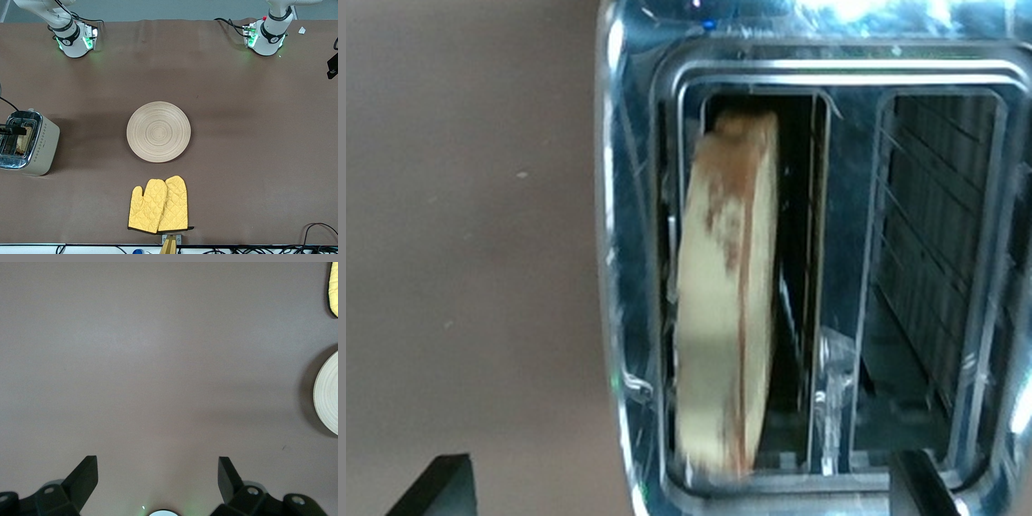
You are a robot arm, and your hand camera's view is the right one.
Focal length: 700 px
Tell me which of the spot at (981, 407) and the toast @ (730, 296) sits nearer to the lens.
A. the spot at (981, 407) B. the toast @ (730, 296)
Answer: B.
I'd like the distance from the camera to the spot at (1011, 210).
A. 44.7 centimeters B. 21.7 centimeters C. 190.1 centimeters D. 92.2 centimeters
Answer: B.
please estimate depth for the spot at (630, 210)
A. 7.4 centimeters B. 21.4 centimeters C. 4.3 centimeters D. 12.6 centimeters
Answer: B.
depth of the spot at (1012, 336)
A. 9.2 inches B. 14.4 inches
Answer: A.
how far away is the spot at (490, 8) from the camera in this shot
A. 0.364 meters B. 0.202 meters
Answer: A.
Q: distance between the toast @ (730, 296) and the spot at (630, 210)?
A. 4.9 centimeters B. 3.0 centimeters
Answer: A.
